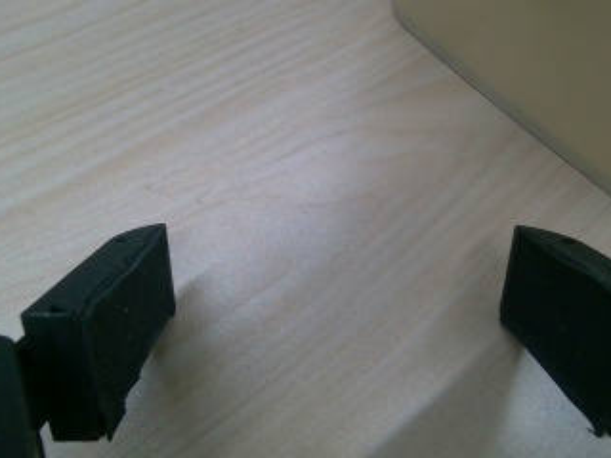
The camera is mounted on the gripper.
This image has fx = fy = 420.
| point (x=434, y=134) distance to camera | 140 mm |
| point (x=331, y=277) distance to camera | 115 mm |
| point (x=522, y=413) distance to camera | 101 mm |
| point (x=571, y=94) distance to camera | 129 mm |
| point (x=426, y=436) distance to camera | 98 mm |
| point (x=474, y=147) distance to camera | 138 mm |
